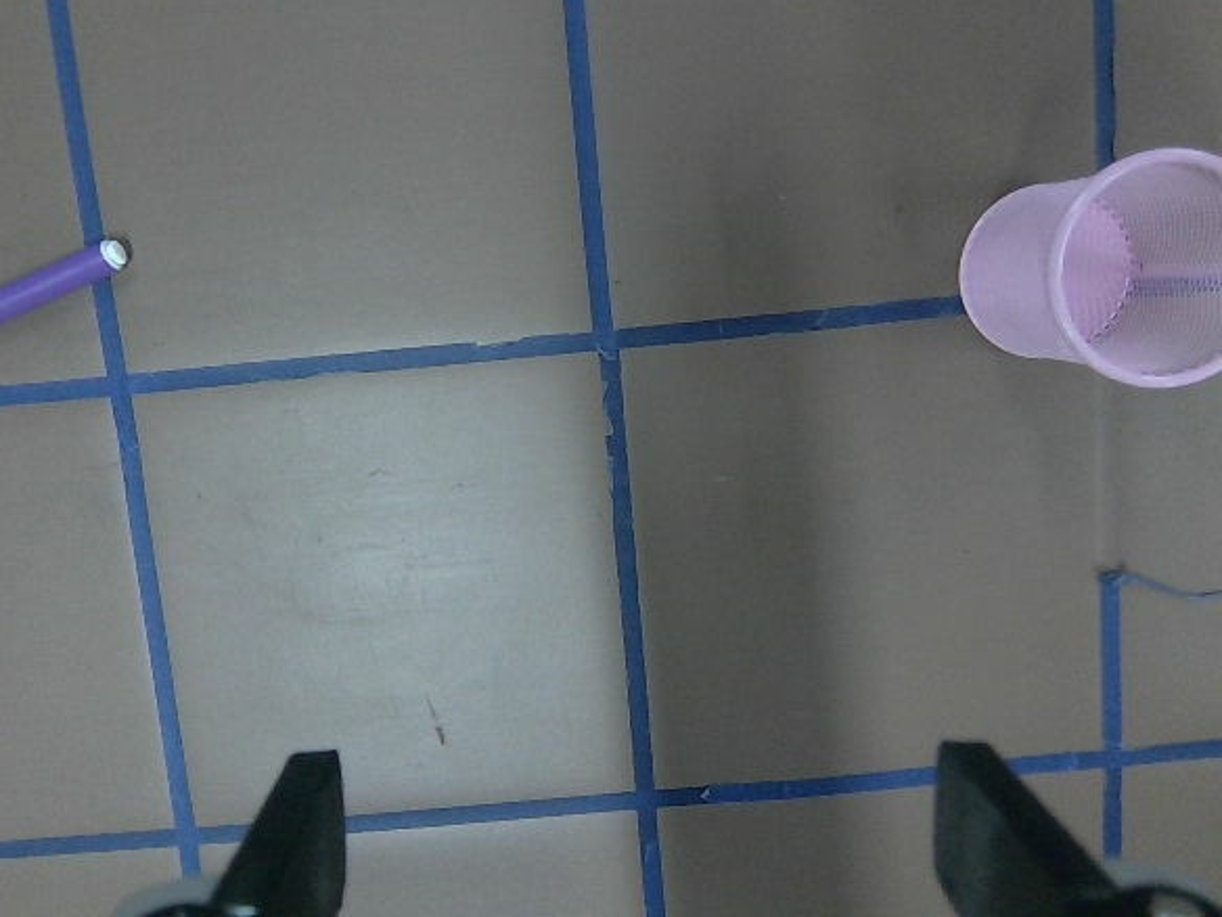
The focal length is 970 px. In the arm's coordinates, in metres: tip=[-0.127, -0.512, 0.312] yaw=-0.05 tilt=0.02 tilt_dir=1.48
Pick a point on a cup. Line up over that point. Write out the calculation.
Cup: pixel (1120, 269)
Spot straight below the gripper: (588, 473)
Error right in the picture: about 0.256 m
Error up in the picture: about 0.095 m
Picture right, in the arm's axes = (cos(yaw), sin(yaw)) = (cos(-0.05), sin(-0.05)) = (0.999, -0.050)
Picture up, in the arm's axes = (-sin(yaw), cos(yaw)) = (0.050, 0.999)
Move = error right * picture right + error up * picture up = 0.256 * (0.999, -0.050) + 0.095 * (0.050, 0.999) = (0.260, 0.082) m
Goal = tip + move = (-0.127, -0.512) + (0.260, 0.082) = (0.133, -0.430) m
Length of the move = sqrt(0.260^2 + 0.082^2) = 0.273 m
Already lined up (within 0.02 m)? 0.273 >= 0.02, so no
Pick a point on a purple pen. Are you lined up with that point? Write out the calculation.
Purple pen: pixel (9, 300)
Spot straight below the gripper: (588, 473)
Error right in the picture: about -0.272 m
Error up in the picture: about 0.091 m
Picture right, in the arm's axes = (cos(yaw), sin(yaw)) = (cos(-0.05), sin(-0.05)) = (0.999, -0.050)
Picture up, in the arm's axes = (-sin(yaw), cos(yaw)) = (0.050, 0.999)
Move = error right * picture right + error up * picture up = -0.272 * (0.999, -0.050) + 0.091 * (0.050, 0.999) = (-0.267, 0.105) m
Goal = tip + move = (-0.127, -0.512) + (-0.267, 0.105) = (-0.394, -0.407) m
Length of the move = sqrt((-0.267)^2 + 0.105^2) = 0.287 m
Lined up (within 0.02 m)? 0.287 >= 0.02, so no
